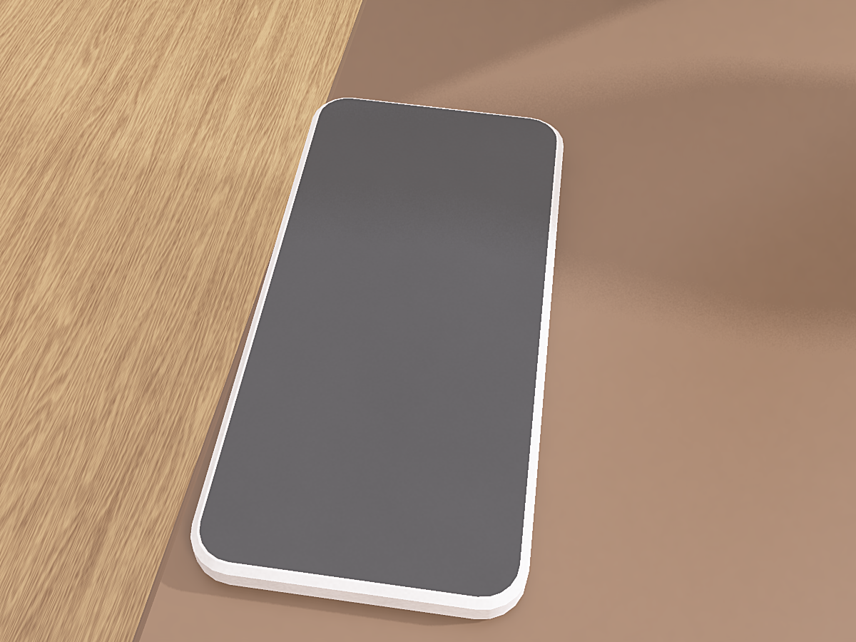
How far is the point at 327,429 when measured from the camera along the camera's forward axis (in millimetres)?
229

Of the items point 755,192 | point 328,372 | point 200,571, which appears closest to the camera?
point 200,571

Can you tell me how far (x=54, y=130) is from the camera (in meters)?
1.613

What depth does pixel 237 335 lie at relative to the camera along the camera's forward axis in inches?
54.68

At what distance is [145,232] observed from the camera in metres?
1.493

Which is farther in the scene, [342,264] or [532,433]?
[342,264]

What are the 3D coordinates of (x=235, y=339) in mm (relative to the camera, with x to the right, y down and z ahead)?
(-253, 25, 1385)

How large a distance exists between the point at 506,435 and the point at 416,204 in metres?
0.072

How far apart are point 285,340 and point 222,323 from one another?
1.181 m

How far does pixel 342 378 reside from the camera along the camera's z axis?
0.238 meters

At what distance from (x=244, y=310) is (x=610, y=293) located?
118.6 cm

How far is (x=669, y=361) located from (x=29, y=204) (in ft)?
4.684

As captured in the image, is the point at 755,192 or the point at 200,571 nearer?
the point at 200,571

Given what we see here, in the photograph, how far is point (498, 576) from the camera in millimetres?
210

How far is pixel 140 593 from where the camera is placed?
117.1cm

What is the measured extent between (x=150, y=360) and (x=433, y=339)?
3.850 ft

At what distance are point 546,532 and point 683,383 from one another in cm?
5.3

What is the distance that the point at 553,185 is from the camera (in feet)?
0.908

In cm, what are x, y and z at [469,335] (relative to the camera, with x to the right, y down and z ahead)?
(1.0, 0.3, 24.6)

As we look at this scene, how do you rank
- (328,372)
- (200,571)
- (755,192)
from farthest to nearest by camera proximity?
(755,192) → (328,372) → (200,571)

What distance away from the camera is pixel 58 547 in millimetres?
1201

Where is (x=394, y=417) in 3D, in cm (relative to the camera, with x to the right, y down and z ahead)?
(-0.7, 2.1, 23.2)
